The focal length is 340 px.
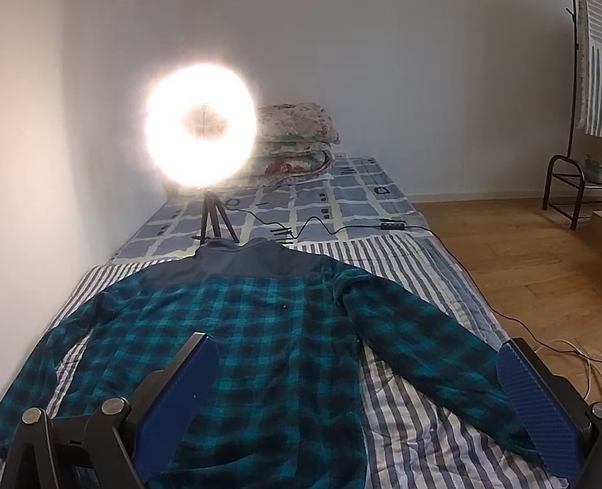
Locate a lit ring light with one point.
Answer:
(200, 134)

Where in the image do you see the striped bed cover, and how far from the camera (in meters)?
(440, 470), 0.328 meters

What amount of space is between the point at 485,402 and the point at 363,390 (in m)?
0.19

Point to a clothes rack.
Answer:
[573,67]

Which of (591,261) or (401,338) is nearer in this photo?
(401,338)

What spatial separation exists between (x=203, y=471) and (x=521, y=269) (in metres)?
1.31

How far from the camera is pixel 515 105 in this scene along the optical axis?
64.68 inches

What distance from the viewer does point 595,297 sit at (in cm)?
89.5

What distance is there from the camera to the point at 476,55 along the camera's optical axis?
5.108 feet

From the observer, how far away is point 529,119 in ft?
5.46

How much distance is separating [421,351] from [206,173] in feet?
2.37

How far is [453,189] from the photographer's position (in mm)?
1913

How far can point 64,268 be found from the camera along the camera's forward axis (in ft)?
2.65

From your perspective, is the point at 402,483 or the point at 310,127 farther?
the point at 310,127

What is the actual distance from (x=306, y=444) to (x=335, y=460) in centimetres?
4.5

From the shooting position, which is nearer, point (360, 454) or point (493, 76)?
point (360, 454)

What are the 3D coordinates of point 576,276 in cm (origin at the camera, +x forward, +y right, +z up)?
(102.9, 112.1, -15.2)

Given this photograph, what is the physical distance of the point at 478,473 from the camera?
30.6 cm

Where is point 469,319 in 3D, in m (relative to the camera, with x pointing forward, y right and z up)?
(0.576, 0.320, -0.150)

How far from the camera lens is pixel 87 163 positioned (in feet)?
3.06
